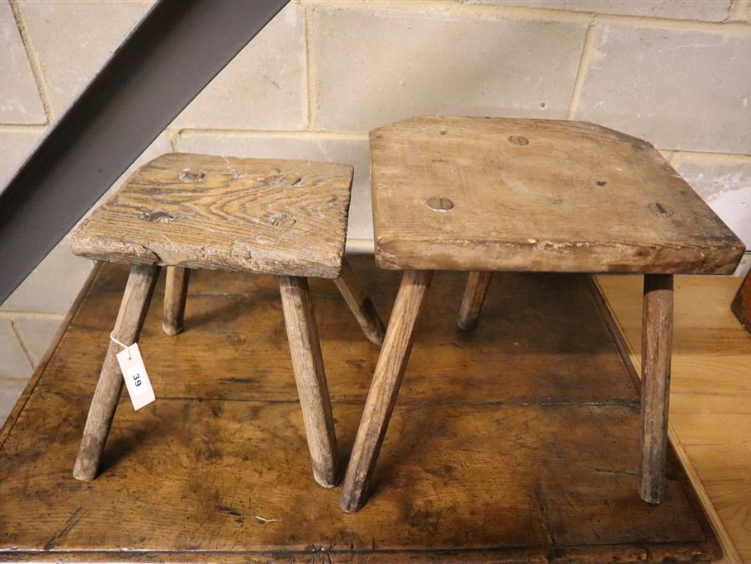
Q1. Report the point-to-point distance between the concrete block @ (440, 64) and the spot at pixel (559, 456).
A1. 611 mm

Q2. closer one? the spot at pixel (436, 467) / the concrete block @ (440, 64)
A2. The spot at pixel (436, 467)

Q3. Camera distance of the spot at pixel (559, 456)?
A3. 959 mm

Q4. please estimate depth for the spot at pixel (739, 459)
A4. 1008 mm

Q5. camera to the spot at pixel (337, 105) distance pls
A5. 1164 mm

